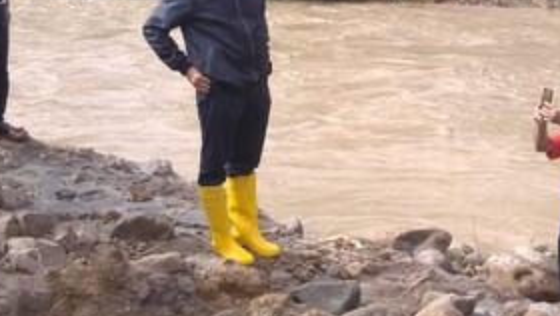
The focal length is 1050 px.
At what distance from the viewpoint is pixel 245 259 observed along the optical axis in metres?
4.69

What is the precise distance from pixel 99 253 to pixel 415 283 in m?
1.34

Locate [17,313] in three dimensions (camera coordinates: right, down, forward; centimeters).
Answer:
(-99, 58, 409)

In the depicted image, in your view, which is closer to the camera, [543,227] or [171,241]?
[171,241]

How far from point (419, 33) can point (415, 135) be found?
5.66m

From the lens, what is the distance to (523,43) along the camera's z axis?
13.9 m

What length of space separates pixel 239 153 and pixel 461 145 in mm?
4669

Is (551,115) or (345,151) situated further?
(345,151)

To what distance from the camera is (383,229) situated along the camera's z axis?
7.05 meters

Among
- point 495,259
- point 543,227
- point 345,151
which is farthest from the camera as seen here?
point 345,151

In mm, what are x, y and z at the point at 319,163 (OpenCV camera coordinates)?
(328, 41, 8815)

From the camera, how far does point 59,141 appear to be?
9.18m

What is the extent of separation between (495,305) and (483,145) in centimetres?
509

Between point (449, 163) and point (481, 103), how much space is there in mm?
2136

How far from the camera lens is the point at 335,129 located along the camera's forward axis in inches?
389

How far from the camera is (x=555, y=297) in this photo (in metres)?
4.85

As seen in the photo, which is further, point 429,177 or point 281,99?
point 281,99

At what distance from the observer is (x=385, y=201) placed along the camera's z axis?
25.5 ft

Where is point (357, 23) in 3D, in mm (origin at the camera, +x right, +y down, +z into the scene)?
(1178, -2065, 15998)

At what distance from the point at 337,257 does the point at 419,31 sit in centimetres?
1056

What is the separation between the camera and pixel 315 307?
162 inches

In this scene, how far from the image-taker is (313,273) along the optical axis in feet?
15.4

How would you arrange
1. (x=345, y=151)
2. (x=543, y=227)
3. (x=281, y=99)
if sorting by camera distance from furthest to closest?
(x=281, y=99)
(x=345, y=151)
(x=543, y=227)
